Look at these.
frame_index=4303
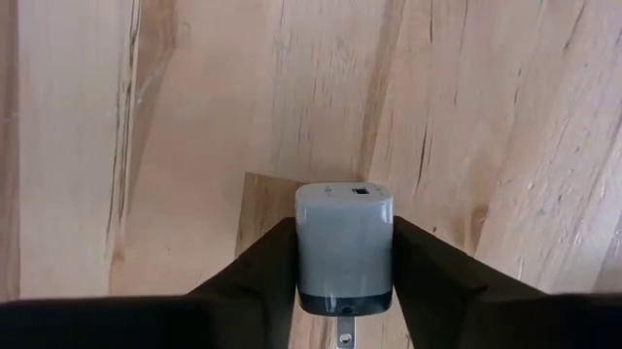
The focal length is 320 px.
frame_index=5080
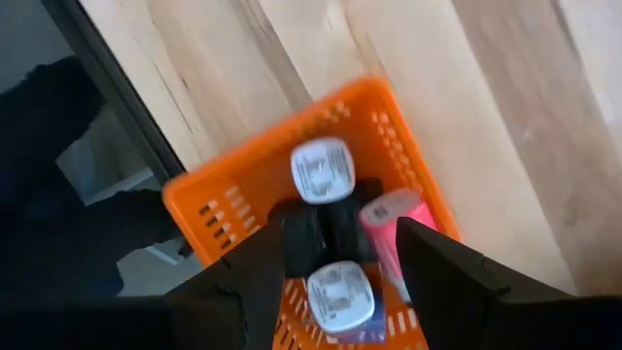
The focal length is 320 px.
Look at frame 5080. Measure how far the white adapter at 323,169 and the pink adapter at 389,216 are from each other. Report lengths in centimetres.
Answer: 3.9 centimetres
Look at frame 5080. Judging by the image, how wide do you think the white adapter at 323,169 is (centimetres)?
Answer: 3.1 centimetres
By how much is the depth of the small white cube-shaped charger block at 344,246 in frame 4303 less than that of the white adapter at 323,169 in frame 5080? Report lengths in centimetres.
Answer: 6.7 centimetres
